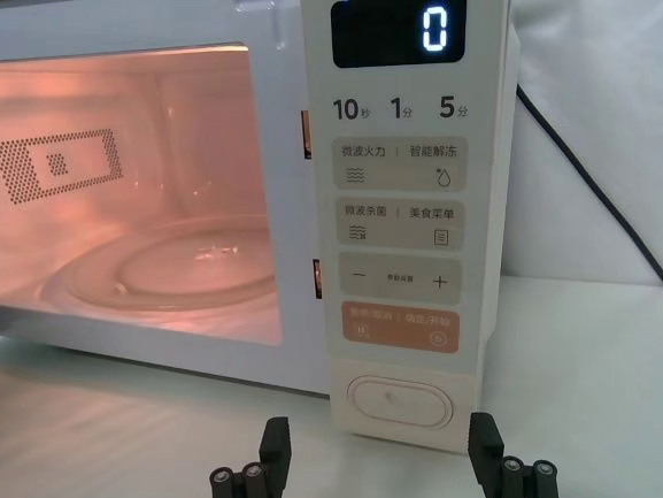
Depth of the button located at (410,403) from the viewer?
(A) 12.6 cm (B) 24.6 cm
(B)
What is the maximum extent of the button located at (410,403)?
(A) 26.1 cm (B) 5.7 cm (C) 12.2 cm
(B)
